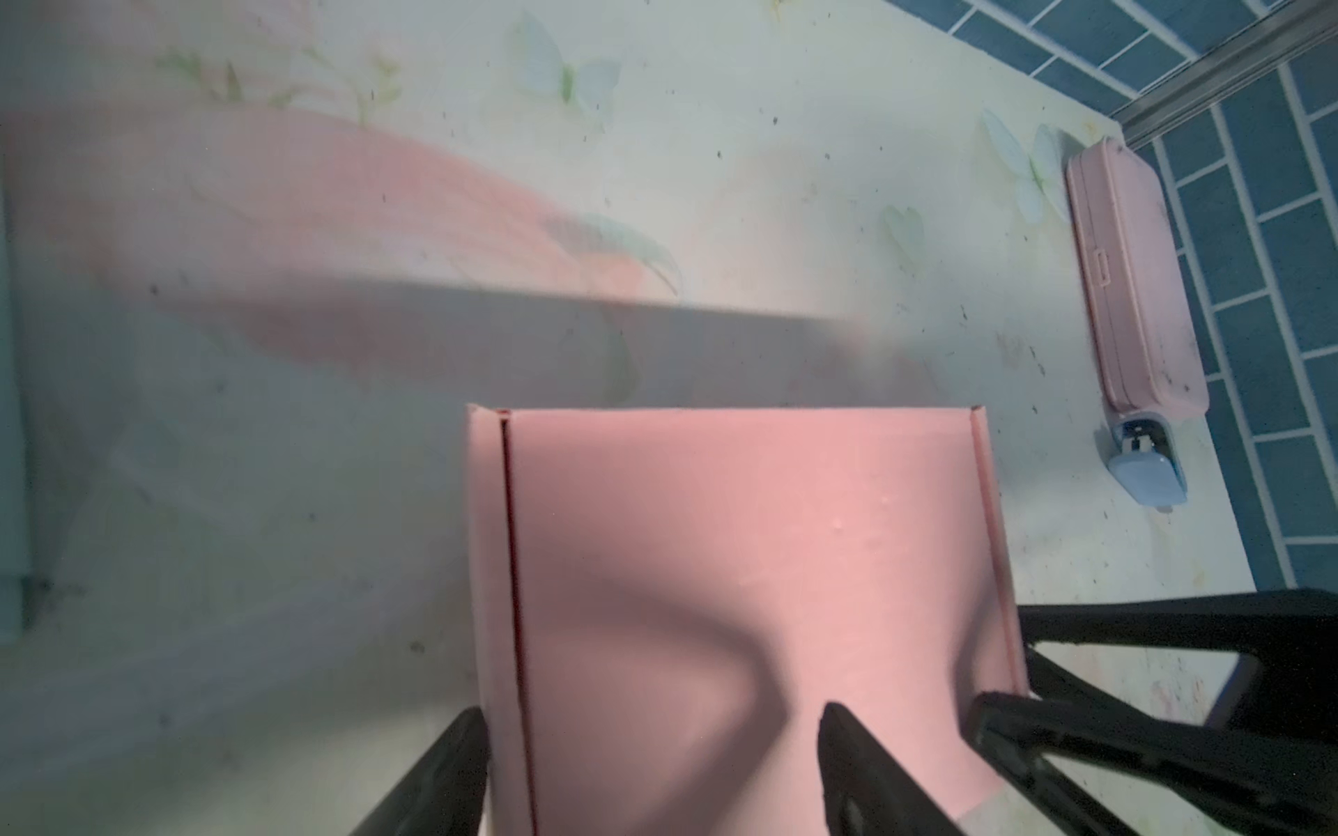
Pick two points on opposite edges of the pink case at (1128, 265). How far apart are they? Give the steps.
Actual span ≈ 19.8 cm
Edges: (1101, 141), (1161, 414)
Span in pixels = √((1161 - 1101)² + (414 - 141)²) = 280 px
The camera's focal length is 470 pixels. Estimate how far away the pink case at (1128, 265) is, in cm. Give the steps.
Distance from the camera = focal length × actual span / span in pixels = 470 × 19.8 / 280 = 33.2 cm
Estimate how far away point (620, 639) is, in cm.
9.0
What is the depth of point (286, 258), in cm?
13.0
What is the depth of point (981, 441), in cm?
14.4
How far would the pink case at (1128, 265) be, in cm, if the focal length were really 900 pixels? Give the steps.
Distance from the camera = focal length × actual span / span in pixels = 900 × 19.8 / 280 = 63.6 cm
